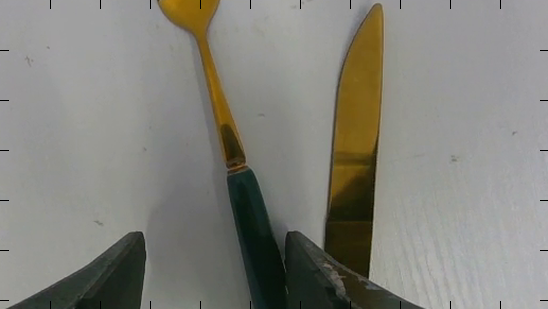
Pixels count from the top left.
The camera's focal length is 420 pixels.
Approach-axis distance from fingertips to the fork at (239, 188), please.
around 1.3 cm

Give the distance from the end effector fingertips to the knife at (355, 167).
around 5.6 cm

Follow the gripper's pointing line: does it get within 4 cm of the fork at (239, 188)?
yes

